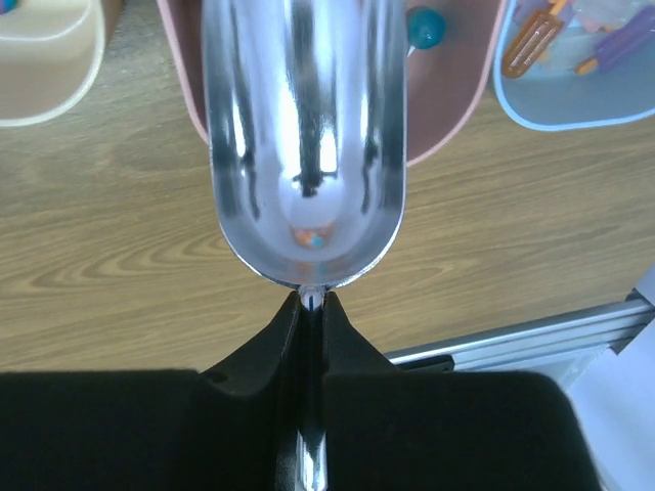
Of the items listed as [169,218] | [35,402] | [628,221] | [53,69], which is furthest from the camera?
[628,221]

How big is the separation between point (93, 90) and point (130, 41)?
2.7cm

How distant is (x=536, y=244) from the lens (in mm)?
295

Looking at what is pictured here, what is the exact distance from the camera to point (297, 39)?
106 mm

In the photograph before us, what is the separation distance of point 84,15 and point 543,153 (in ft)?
0.748

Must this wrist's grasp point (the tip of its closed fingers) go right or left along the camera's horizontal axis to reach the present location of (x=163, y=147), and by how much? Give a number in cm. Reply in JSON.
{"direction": "left", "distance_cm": 7.1}

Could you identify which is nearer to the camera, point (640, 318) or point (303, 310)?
point (303, 310)

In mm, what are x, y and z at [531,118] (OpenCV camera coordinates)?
(80, -51, 157)

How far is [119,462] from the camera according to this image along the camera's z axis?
1.18 inches

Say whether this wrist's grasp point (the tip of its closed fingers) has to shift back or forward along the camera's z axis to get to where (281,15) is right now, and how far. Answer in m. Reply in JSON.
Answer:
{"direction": "back", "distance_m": 0.046}

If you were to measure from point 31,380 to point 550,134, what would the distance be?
0.813 ft

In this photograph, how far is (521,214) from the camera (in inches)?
10.46

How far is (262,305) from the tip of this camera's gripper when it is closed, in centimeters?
14.9

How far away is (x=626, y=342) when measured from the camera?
449 millimetres

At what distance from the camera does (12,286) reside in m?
0.232

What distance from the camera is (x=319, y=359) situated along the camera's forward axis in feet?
0.288

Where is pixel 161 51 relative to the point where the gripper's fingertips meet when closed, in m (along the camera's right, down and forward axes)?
(-0.059, -0.096, 0.005)

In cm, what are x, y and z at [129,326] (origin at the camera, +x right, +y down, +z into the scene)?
(-14.1, 5.6, 28.1)

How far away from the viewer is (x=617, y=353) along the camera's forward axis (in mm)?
466

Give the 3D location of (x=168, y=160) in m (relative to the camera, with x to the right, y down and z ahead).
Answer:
(-0.077, -0.041, 0.189)

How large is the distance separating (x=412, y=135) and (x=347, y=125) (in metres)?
0.053

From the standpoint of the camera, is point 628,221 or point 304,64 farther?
point 628,221

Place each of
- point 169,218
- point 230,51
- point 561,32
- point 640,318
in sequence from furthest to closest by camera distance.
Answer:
1. point 640,318
2. point 169,218
3. point 561,32
4. point 230,51

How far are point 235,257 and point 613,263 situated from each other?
31.0 cm

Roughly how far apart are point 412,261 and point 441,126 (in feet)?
0.463

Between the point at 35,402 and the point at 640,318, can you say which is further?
the point at 640,318

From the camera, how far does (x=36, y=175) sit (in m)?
0.183
